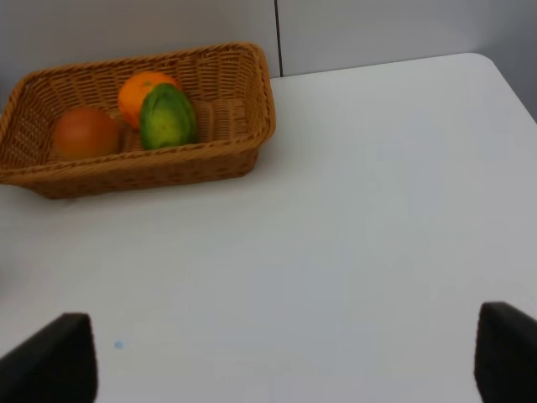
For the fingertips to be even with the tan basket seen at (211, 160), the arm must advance 39.6 centimeters.
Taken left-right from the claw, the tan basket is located 6.1 centimeters to the left.
